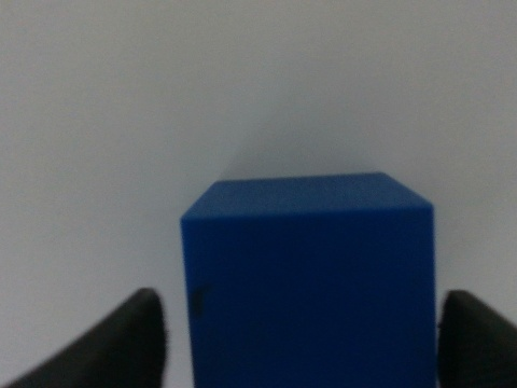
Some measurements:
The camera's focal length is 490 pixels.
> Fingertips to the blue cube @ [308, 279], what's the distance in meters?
Approximately 0.016 meters
